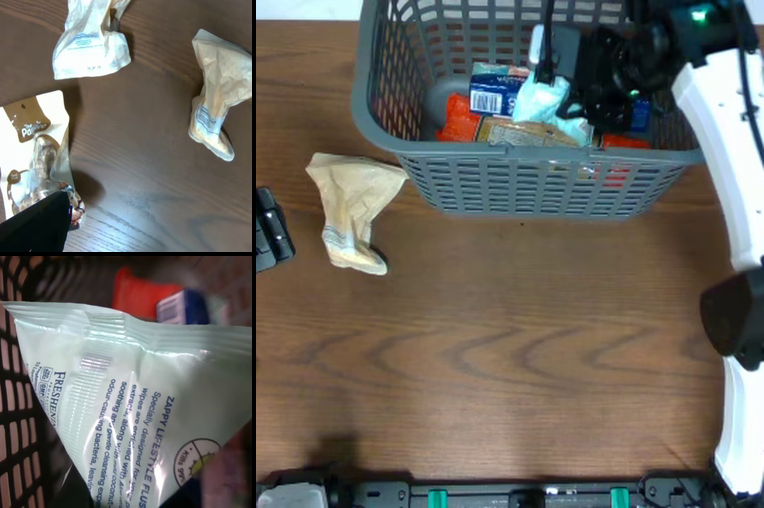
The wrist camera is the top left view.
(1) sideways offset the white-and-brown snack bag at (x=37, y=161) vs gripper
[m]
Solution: Maybe 0.18 m to the left.
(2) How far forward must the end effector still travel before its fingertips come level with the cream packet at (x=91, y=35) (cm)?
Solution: 31 cm more.
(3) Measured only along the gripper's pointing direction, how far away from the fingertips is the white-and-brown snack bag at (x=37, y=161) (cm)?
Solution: 21 cm from the fingertips.
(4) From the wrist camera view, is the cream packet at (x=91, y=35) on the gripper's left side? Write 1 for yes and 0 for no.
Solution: 1
